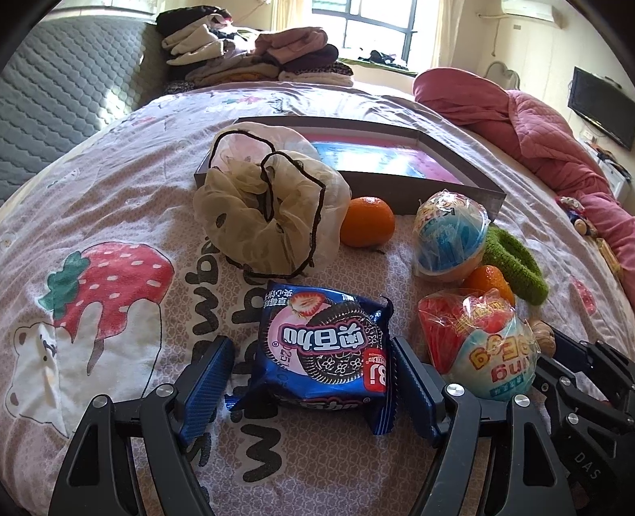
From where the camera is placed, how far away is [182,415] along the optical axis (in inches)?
2.27

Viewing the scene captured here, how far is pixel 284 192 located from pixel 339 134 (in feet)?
0.919

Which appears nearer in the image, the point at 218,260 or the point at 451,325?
the point at 451,325

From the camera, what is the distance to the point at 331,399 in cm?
8.0

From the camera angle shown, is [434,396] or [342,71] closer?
[434,396]

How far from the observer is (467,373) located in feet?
0.244

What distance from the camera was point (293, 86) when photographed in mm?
736

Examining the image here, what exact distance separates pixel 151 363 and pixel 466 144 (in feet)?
2.220

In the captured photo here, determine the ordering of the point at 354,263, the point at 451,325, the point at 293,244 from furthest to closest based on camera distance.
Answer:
the point at 354,263 > the point at 293,244 > the point at 451,325

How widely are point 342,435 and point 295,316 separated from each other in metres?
0.056

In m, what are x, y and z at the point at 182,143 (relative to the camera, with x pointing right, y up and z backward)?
(-0.196, 0.172, -0.300)

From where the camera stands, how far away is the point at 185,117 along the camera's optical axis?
42.4cm

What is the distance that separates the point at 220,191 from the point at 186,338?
83 mm

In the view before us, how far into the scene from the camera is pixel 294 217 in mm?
131

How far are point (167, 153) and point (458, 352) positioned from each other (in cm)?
36.8

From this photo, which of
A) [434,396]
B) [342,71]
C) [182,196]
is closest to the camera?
[434,396]

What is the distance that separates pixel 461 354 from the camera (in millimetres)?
80

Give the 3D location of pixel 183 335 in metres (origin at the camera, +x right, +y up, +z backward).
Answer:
(-0.066, -0.038, -0.106)

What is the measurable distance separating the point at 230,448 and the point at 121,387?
6.0 centimetres

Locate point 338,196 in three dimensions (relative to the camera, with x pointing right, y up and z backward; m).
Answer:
(0.012, 0.034, -0.134)

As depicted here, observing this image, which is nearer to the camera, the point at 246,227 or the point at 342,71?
the point at 246,227

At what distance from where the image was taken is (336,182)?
0.137 metres

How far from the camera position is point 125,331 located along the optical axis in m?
0.099
